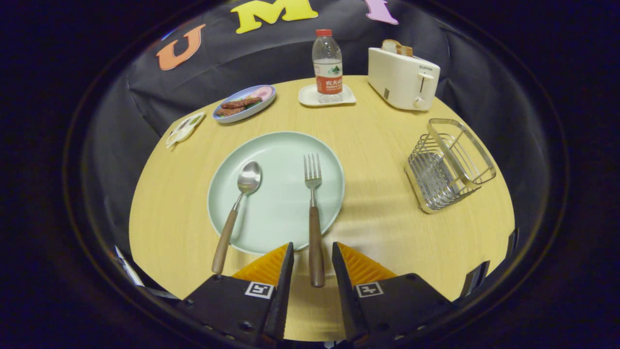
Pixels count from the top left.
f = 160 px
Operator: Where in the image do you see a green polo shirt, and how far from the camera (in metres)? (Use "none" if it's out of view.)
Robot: none
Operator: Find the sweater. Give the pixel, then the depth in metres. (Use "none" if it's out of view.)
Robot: none
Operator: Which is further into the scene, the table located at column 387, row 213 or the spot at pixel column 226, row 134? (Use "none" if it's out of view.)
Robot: the spot at pixel column 226, row 134
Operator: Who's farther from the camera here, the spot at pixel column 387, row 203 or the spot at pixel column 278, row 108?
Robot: the spot at pixel column 278, row 108
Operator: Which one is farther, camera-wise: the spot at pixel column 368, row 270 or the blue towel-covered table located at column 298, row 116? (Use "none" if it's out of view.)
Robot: none
